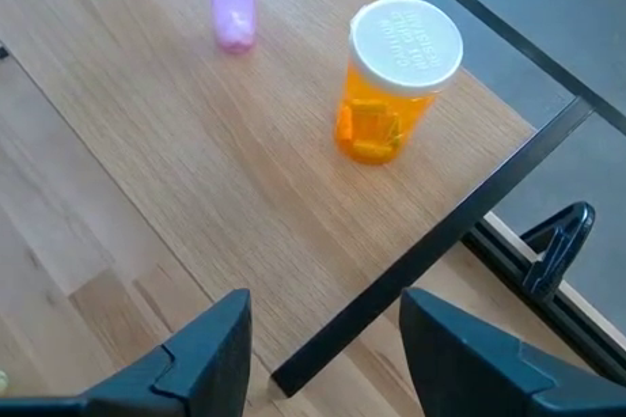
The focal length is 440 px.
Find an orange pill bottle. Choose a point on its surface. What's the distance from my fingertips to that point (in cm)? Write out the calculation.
Where the fingertips would meet: at (334, 305), depth ≈ 10.9 cm
Orange pill bottle: at (405, 37), depth ≈ 17.3 cm
Ahead = object depth - fingertip depth = 17.3 - 10.9 = 6.4 cm
Right of the fingertips ≈ 3.4 cm
Down from the fingertips ≈ -9.5 cm
Distance = √(ahead² + right² + down²) = √(6.4² + 3.4² + (-9.5)²) = 11.9 cm
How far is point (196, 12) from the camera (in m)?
0.257
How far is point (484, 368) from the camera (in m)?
0.069
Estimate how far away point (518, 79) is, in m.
1.562
